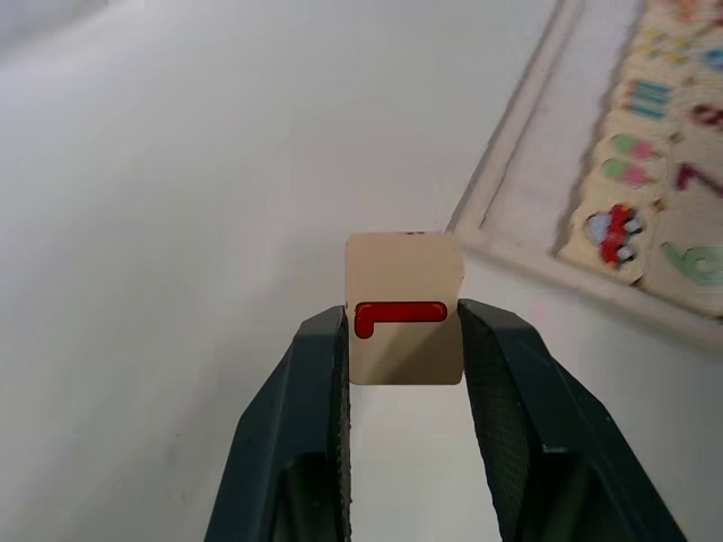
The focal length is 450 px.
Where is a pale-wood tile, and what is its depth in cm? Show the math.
Position in the image: (403, 308)
Edge pixels: (404, 233), (404, 383)
Size in pixels = 383 - 233 = 150 px
Actual size ≈ 3.4 cm
Distance = focal length × actual size / size in pixels = 450 × 3.4 / 150 = 10.2 cm
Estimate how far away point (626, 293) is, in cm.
15.3
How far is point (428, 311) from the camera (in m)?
0.10
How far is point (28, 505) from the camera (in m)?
0.13
